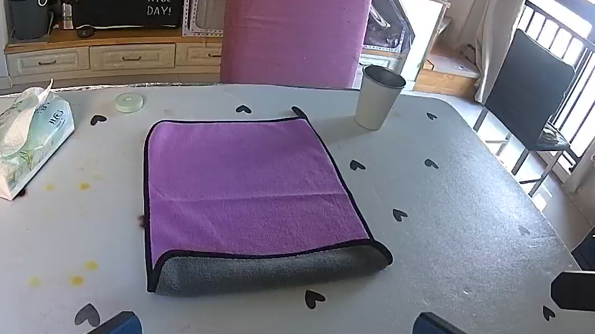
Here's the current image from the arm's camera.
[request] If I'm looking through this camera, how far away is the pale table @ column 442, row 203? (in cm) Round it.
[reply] Looks like 63 cm.
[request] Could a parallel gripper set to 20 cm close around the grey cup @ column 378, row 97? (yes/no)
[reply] yes
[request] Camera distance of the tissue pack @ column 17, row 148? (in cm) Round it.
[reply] It's 46 cm away.
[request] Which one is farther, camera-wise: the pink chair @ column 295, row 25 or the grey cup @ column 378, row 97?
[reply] The pink chair is farther.
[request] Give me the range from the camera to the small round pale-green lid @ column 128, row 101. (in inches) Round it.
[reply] 26 in or so.
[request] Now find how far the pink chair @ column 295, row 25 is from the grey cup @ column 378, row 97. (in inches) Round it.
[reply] Around 55 in.
